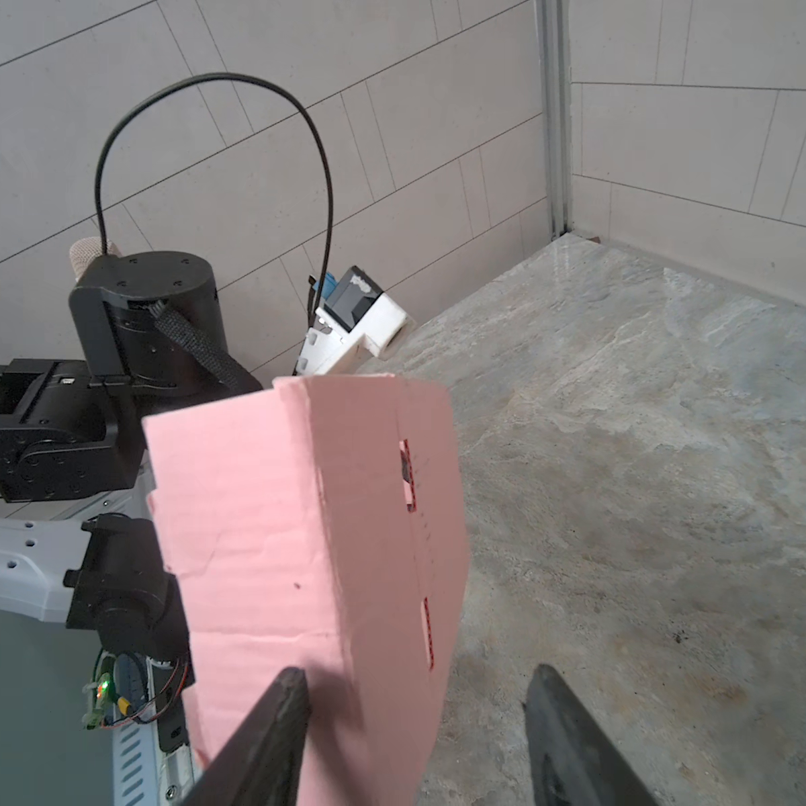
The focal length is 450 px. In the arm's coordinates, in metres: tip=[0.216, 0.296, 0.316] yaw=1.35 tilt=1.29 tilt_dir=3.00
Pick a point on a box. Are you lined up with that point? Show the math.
Box: at (302, 531)
Where the gripper would land if lowered vertically: (439, 746)
Gap right in the picture ≈ -0.011 m
Gap up in the picture ≈ 0.018 m
Picture right, in the arm's axes = (cos(yaw), sin(yaw)) = (cos(1.35), sin(1.35)) = (0.219, 0.976)
Picture up, in the arm's axes = (-sin(yaw), cos(yaw)) = (-0.976, 0.219)
Move = gap right × picture right + gap up × picture up = -0.011 × (0.219, 0.976) + 0.018 × (-0.976, 0.219) = (-0.020, -0.007) m
New position = tip + move = (0.216, 0.296) + (-0.020, -0.007) = (0.196, 0.289) m
Distance to move = √((-0.020)² + (-0.007)²) = 0.021 m
Lined up (within 0.02 m)? 0.021 ≥ 0.02, so no
